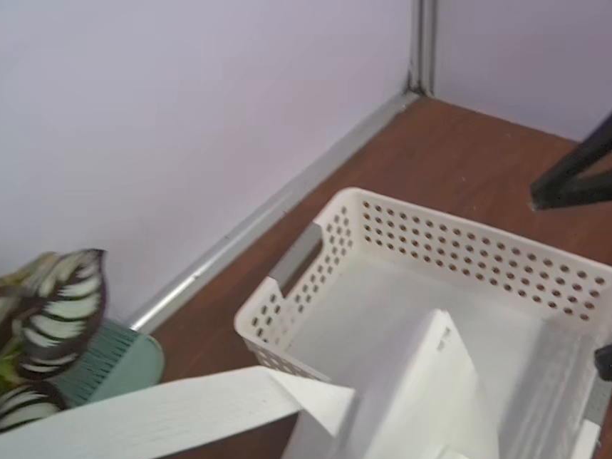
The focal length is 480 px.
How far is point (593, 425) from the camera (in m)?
0.34
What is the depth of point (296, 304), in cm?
50.6
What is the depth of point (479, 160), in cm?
66.1
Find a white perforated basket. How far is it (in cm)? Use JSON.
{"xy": [388, 259], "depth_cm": 56.3}
